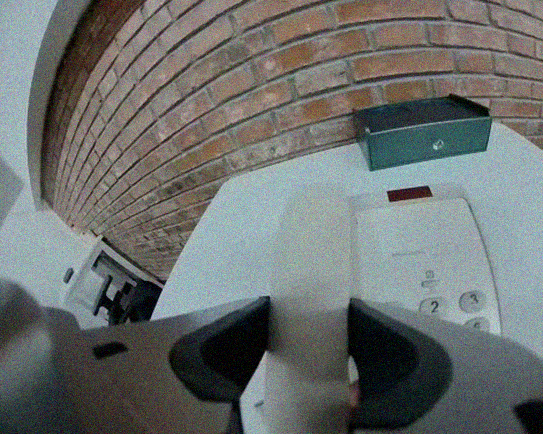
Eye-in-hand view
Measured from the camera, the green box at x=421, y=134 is 7.7 inches away.
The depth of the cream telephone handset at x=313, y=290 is 3.2 inches.
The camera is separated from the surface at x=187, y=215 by 28.3 inches.
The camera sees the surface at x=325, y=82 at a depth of 11.5 inches.
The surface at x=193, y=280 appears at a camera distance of 11.4 inches.
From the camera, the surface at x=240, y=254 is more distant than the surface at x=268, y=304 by 7.3 inches.
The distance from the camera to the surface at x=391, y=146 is 8.9 inches.
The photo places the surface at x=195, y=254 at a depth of 13.2 inches.
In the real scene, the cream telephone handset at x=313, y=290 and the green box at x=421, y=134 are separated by 11.7 inches, point to point.
